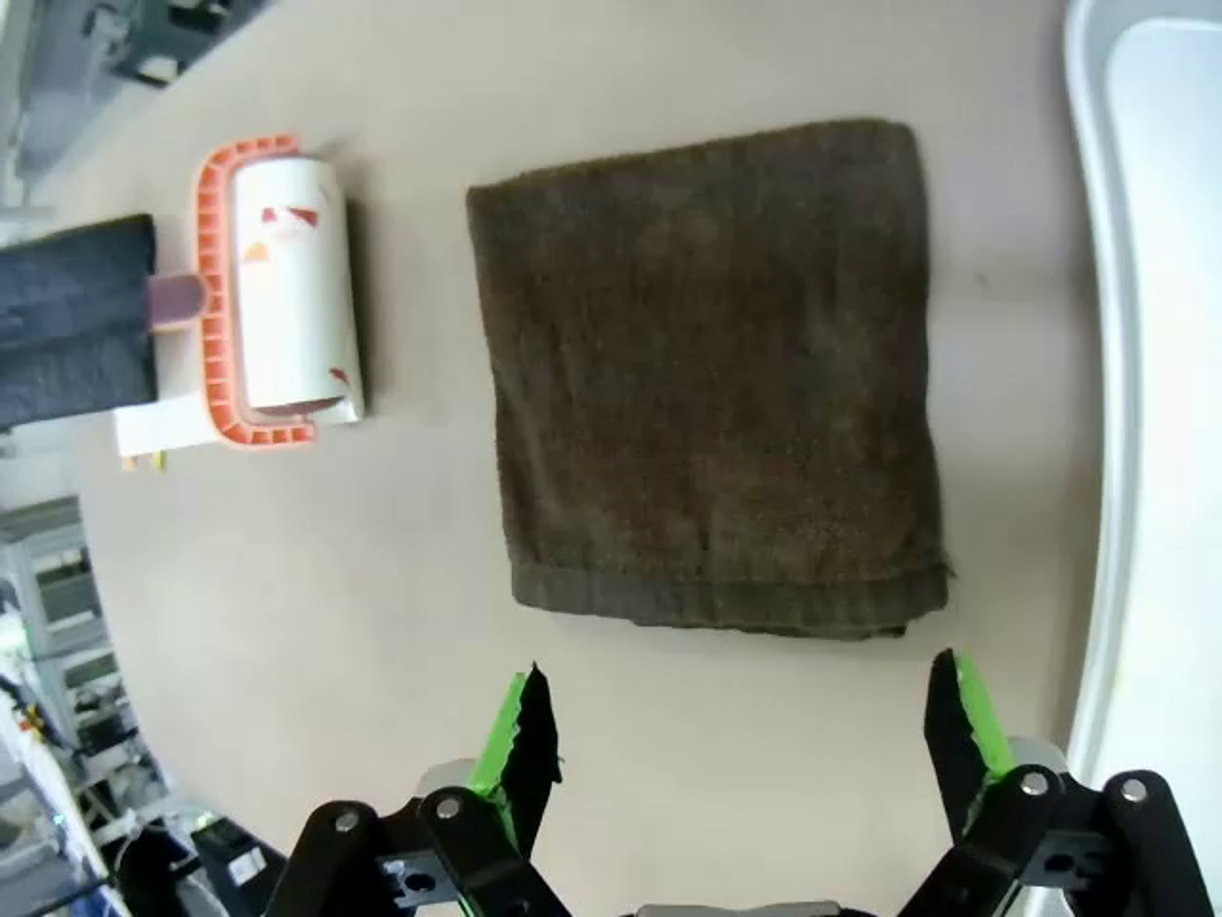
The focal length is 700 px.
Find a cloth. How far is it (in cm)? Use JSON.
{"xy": [716, 365], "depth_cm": 21.4}
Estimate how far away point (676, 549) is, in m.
0.229
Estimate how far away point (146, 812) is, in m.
1.610
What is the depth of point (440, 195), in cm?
26.5
